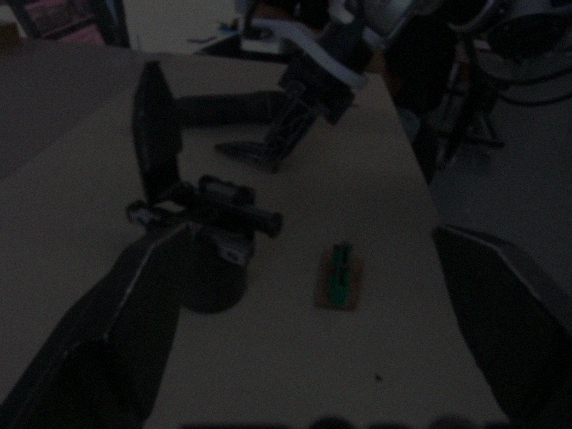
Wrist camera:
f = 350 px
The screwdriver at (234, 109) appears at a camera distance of 0.381 m.
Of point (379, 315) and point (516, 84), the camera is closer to point (379, 315).
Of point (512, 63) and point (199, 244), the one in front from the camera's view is point (199, 244).
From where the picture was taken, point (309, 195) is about 0.311 m away.
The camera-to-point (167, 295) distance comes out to 0.082 m.
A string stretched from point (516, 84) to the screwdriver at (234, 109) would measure 0.279 m.
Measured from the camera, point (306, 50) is 0.285 m away.
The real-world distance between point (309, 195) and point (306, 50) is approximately 0.119 m.
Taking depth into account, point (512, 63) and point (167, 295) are 0.412 m apart.
